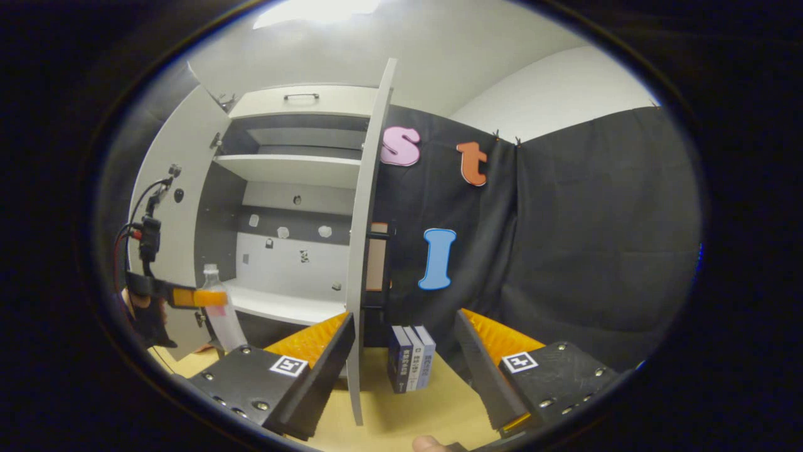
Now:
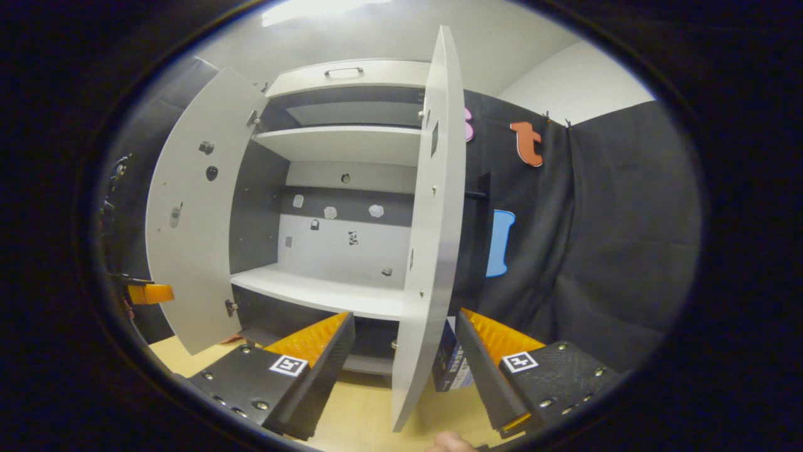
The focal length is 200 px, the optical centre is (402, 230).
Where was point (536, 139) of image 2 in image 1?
[481, 159]
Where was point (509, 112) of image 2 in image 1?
[457, 133]
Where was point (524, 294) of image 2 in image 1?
[469, 304]
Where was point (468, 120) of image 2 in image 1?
[415, 143]
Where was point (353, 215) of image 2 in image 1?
[304, 234]
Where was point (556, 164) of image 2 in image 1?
[500, 182]
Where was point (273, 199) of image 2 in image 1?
[231, 218]
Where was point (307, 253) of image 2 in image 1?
[263, 269]
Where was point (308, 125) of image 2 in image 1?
[266, 146]
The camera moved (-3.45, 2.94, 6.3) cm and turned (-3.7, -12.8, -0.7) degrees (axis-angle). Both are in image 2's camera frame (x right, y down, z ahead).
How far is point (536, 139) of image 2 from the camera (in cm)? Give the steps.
Same point in image 1: (481, 159)
Lens distortion: too large to triangulate
Depth ~ 68.4 cm
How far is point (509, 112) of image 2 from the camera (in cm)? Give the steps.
Same point in image 1: (457, 133)
Lens distortion: too large to triangulate
Depth ~ 70.5 cm
